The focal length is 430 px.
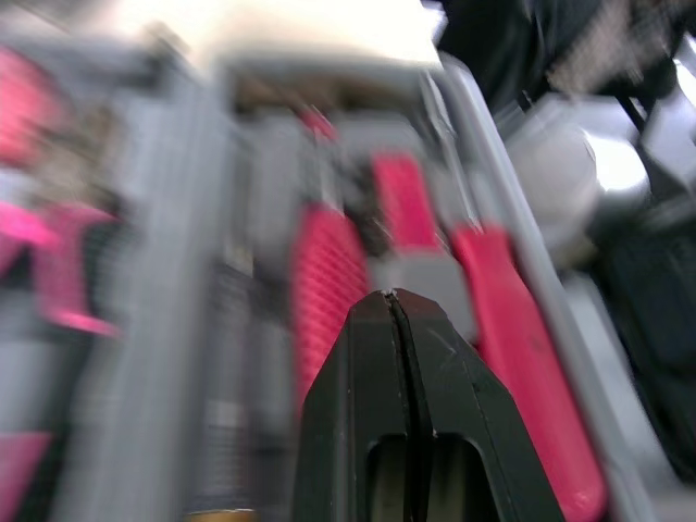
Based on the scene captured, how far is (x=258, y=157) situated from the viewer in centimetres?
16.3

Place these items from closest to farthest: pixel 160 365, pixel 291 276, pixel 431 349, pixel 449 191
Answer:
pixel 431 349 → pixel 160 365 → pixel 291 276 → pixel 449 191

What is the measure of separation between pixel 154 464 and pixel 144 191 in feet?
0.28

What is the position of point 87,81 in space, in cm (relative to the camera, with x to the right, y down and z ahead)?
(-11.2, -7.5, 17.7)

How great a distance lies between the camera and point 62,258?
0.393ft

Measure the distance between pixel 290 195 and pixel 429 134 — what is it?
7.5 centimetres

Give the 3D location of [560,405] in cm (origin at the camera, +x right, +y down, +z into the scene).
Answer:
(5.8, 4.1, 11.8)

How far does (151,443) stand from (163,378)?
1.5 centimetres

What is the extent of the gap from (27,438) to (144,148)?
0.10m

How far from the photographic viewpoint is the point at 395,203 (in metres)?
0.15

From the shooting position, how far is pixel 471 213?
0.528 ft

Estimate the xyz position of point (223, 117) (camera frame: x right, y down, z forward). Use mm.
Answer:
(-52, -56, 171)

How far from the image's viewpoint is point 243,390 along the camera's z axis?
4.45 inches

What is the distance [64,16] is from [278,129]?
0.456 ft

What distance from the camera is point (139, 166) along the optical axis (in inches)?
5.82

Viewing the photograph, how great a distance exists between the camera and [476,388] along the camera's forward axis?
63mm

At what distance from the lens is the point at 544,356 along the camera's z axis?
126mm

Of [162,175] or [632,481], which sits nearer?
[632,481]

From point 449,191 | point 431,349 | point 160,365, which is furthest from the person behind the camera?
point 449,191

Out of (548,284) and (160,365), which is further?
(548,284)

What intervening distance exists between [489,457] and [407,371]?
1.6 centimetres

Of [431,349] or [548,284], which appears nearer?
[431,349]

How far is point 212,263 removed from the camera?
0.13 m
